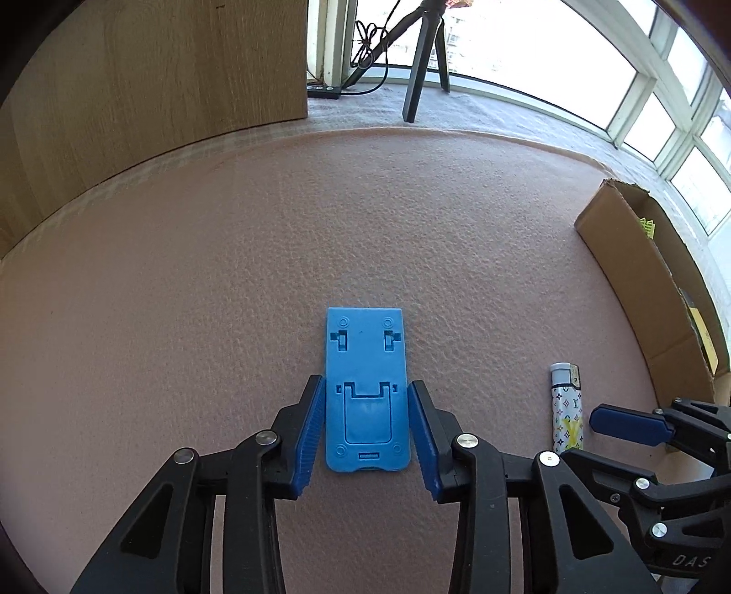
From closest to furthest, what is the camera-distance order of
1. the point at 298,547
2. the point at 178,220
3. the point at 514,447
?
the point at 298,547
the point at 514,447
the point at 178,220

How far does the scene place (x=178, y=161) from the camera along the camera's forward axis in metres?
0.202

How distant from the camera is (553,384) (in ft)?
0.441

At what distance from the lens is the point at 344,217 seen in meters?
0.178

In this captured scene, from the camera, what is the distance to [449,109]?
310 millimetres

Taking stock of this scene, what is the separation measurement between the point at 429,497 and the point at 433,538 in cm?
2.3

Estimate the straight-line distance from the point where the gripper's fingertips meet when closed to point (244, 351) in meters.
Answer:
0.063

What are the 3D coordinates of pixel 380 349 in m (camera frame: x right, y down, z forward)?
(0.006, 0.017, 0.128)

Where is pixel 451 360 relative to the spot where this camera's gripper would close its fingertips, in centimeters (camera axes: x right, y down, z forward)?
(4.4, -1.0, 1.0)

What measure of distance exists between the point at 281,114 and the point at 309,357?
0.261 meters

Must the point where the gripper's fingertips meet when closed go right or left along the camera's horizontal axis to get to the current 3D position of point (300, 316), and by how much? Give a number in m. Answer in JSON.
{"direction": "left", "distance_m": 0.034}

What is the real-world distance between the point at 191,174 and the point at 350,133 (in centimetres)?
15.3

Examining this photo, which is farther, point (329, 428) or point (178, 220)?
point (178, 220)

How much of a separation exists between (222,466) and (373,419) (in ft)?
0.220

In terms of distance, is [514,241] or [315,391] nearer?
[315,391]

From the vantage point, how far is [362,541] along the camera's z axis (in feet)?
0.313

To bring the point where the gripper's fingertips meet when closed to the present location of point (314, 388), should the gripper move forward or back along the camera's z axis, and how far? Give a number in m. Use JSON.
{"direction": "back", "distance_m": 0.022}

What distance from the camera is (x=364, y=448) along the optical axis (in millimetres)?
111

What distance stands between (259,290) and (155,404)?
0.285 ft

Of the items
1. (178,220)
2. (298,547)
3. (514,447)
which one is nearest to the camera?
(298,547)

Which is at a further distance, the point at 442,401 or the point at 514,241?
the point at 514,241

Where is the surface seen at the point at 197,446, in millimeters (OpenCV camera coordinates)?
(-81, 65, 106)

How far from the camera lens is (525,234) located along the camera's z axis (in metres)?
0.194

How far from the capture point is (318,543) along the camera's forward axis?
0.093 meters

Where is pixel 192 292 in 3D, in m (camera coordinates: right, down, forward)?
(-0.103, -0.011, 0.141)

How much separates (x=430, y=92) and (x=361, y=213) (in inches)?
13.47

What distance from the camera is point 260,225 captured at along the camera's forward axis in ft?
0.551
